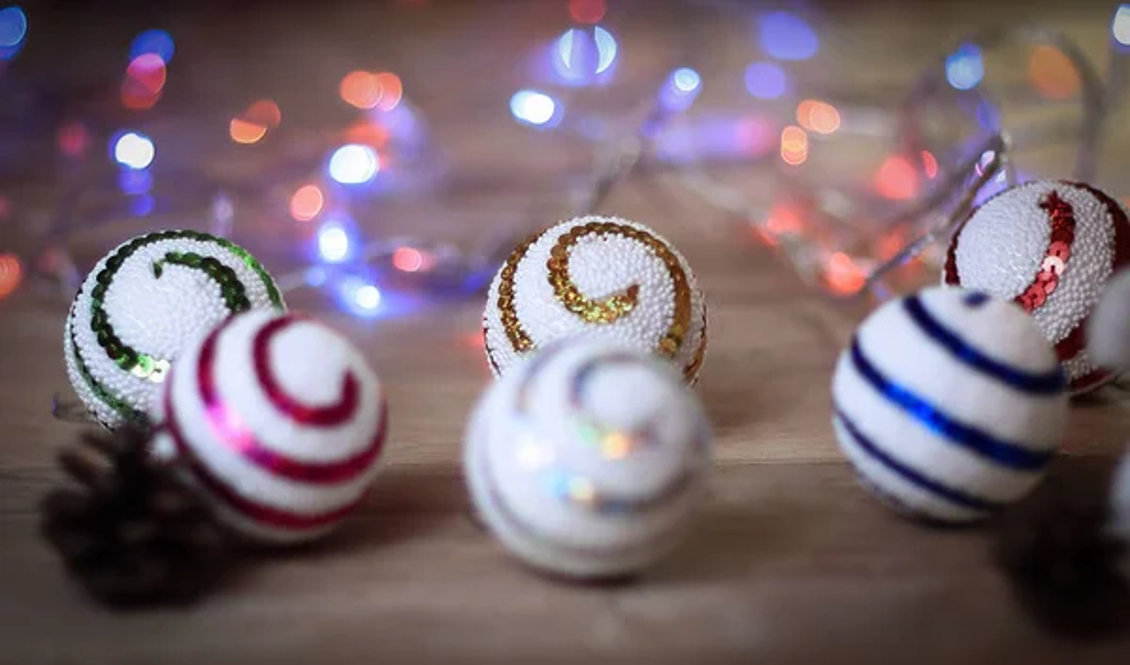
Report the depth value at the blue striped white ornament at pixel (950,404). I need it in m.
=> 0.466 m
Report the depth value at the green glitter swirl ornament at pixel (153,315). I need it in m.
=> 0.512 m
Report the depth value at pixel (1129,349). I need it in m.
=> 0.465 m
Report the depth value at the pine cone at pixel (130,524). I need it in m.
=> 0.445 m
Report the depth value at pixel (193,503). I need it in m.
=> 0.449 m
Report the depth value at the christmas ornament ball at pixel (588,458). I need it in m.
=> 0.438 m
